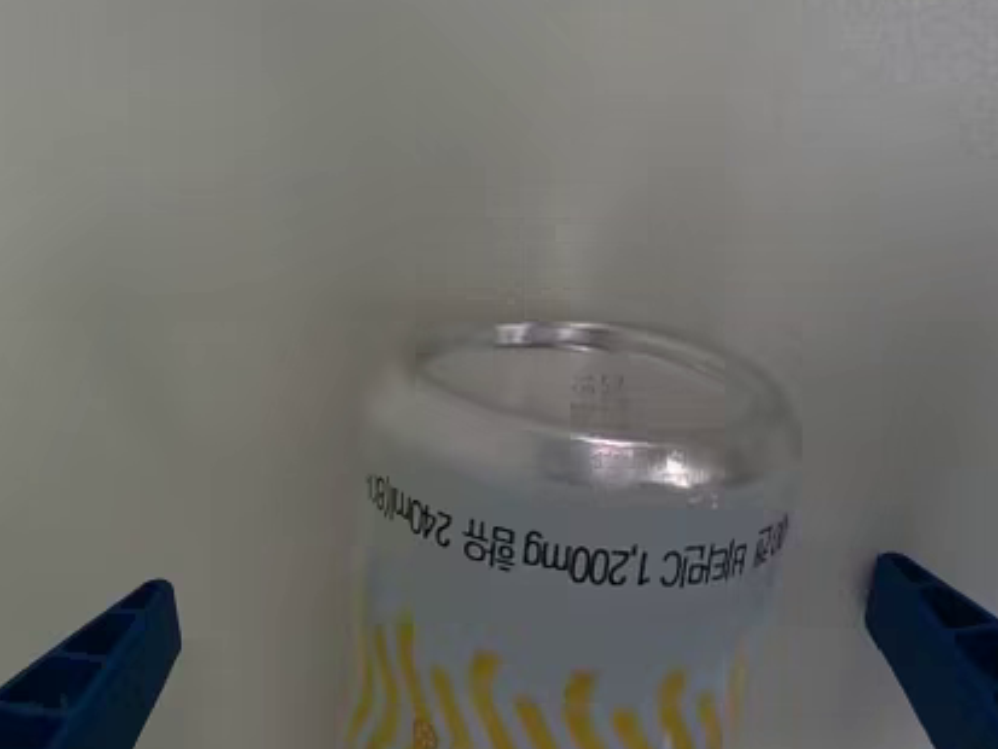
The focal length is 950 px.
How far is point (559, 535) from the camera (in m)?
0.09
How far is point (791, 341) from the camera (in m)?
0.14
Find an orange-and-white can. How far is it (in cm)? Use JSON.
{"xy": [571, 711], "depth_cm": 9.6}
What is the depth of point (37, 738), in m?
0.11
